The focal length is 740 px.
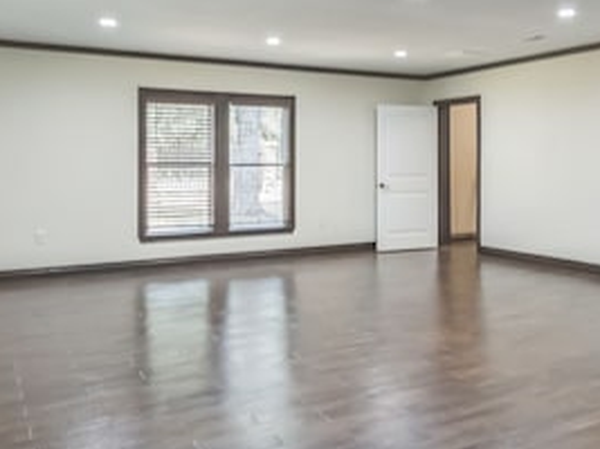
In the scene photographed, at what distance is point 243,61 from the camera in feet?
28.7

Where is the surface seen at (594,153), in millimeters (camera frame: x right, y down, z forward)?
(3035, -733, 7181)

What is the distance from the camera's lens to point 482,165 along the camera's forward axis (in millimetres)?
8962

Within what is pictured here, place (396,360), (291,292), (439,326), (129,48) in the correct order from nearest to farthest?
(396,360) < (439,326) < (291,292) < (129,48)

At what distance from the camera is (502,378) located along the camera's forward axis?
3.93m

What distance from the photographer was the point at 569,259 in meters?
7.57

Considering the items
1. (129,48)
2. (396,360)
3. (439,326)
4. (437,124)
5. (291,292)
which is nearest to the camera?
(396,360)

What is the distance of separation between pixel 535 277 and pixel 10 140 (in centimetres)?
539

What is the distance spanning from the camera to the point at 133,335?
5.35 metres

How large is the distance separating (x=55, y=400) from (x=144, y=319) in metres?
1.87

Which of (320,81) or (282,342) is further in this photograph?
(320,81)

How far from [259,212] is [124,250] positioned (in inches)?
62.4

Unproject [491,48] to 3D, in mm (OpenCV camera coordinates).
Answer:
(2013, -1860, 7502)

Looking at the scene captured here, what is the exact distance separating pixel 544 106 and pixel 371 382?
5.05 meters

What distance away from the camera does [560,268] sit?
7626mm

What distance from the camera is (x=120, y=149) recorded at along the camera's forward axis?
8.38m

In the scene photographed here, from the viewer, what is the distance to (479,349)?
4564 mm

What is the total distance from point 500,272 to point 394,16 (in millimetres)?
3043

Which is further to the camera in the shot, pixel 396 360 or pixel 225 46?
pixel 225 46

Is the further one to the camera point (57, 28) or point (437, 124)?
point (437, 124)

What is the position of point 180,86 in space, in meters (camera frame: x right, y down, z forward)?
(-1.26, -1.54, 8.62)

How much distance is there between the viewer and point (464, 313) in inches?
223

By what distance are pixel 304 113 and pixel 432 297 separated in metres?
3.62
